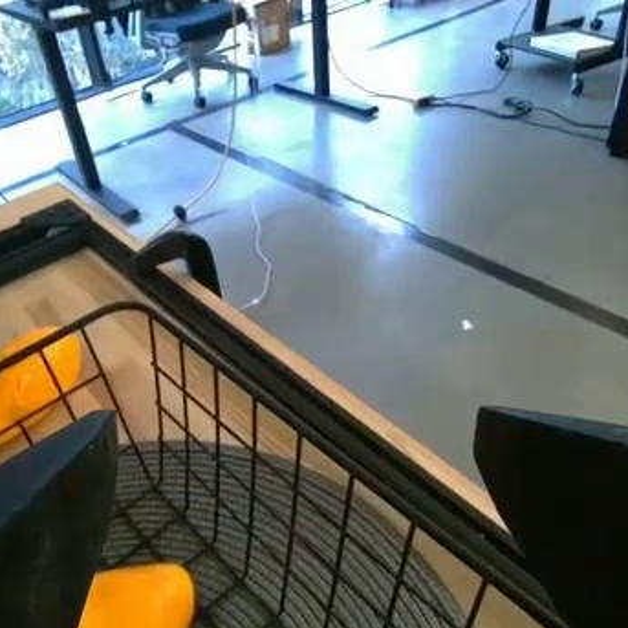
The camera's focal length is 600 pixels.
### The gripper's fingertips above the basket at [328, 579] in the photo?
Yes.

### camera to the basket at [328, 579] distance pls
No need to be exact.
Approximately 13 inches.

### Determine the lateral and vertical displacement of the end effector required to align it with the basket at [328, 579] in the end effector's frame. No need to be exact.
1 inch right; 7 inches down.

